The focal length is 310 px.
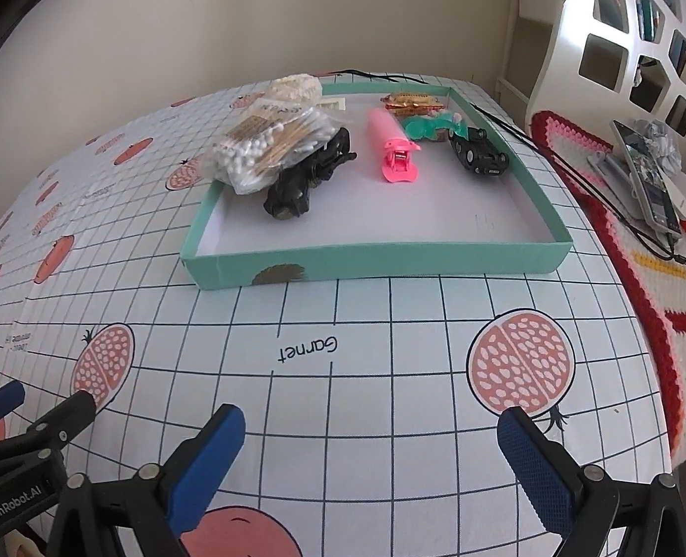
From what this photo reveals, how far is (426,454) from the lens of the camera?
0.114 meters

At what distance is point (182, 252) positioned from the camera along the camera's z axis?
0.155 meters

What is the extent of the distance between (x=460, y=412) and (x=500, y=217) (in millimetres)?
147

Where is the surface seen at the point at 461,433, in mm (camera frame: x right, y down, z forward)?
(53, 69, 118)

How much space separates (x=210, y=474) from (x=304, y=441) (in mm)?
57

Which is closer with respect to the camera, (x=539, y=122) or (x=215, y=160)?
(x=215, y=160)

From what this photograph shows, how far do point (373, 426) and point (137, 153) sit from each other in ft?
1.560

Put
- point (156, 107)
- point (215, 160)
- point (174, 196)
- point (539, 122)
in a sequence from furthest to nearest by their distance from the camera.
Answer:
point (156, 107) → point (539, 122) → point (174, 196) → point (215, 160)

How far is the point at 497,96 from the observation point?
510mm

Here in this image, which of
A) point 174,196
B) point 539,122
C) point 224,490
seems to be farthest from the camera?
point 539,122

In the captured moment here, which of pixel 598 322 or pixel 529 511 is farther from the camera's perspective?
pixel 598 322

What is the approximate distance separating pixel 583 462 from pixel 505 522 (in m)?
0.054

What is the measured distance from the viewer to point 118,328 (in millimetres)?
166

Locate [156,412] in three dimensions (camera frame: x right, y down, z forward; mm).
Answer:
(-103, 68, 131)

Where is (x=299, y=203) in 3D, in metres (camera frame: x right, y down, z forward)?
(-0.028, -0.049, 0.192)

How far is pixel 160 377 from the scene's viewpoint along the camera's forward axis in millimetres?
144

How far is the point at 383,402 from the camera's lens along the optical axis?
0.131 m

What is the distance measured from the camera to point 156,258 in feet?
0.665

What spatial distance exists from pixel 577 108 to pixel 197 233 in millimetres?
461

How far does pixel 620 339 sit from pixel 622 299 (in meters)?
0.038

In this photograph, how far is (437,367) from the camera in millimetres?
139

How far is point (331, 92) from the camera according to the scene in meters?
0.337

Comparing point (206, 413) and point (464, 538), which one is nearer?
point (464, 538)
